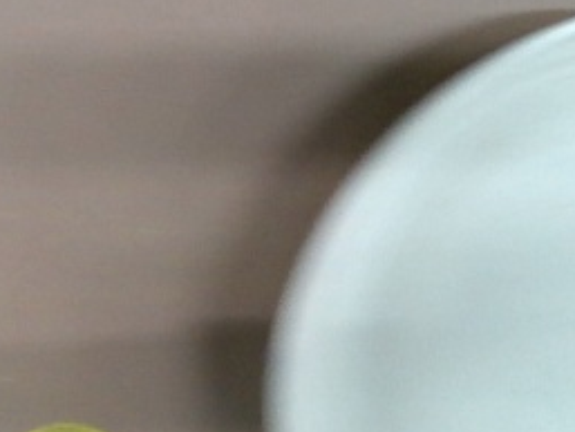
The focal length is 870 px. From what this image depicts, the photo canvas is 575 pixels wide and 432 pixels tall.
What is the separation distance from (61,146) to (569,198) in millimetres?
140

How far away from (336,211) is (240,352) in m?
0.06

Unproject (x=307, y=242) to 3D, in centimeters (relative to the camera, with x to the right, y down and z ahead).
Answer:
(0.5, 0.7, 24.5)

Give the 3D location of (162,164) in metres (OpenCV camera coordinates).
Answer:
(-0.033, -0.014, 0.228)

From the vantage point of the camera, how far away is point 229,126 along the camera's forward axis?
23.0 cm

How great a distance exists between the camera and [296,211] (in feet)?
0.79

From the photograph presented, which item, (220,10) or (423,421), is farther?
(423,421)

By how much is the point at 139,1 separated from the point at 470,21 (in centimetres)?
8.7

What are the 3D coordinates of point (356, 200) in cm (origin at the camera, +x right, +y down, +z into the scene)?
(1.6, -0.4, 22.4)

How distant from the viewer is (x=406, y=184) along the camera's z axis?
0.772ft

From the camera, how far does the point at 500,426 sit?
0.896 feet

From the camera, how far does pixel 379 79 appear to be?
23.6 centimetres

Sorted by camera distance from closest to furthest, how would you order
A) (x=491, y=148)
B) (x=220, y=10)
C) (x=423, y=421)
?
(x=220, y=10), (x=491, y=148), (x=423, y=421)

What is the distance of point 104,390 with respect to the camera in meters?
0.24

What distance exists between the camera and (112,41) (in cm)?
21.6

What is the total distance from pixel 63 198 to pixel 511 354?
13.7 centimetres

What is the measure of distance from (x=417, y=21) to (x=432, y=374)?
0.329ft

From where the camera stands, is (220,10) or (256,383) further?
(256,383)

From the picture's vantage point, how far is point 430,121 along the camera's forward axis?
0.734 feet

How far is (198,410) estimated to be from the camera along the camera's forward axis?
0.25 meters

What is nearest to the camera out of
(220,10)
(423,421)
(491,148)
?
(220,10)
